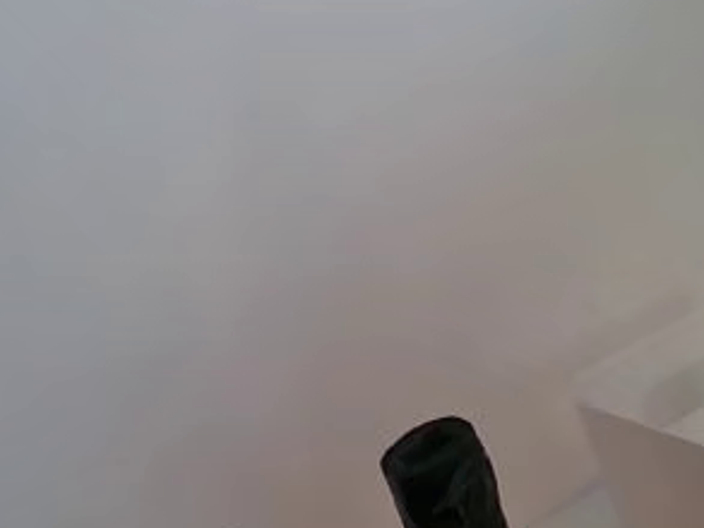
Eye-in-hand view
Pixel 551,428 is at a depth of 23.8 inches.
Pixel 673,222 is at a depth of 24.9 inches.
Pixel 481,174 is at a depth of 22.5 inches.
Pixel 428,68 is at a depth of 21.8 inches.
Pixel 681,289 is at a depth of 25.2 inches.
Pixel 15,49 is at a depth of 18.4 inches.
